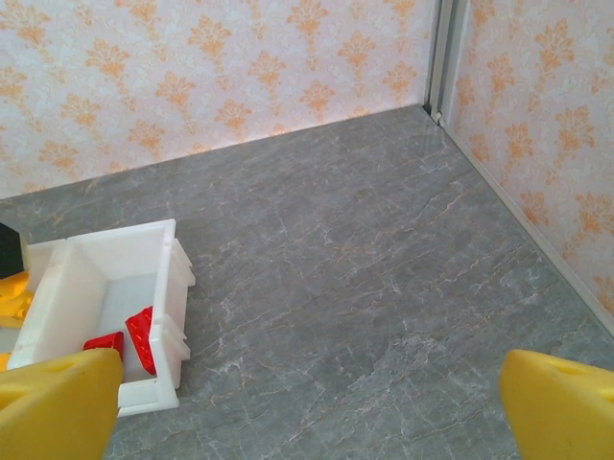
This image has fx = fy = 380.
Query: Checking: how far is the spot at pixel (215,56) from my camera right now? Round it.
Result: Maybe 54 cm.
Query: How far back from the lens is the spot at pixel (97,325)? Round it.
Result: Somewhere near 41 cm.
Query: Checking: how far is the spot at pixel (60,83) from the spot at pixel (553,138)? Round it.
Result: Roughly 65 cm in a straight line.
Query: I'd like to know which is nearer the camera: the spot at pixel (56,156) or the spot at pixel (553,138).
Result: The closer one is the spot at pixel (553,138).
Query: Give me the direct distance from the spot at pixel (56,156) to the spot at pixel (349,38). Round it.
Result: About 50 cm apart.
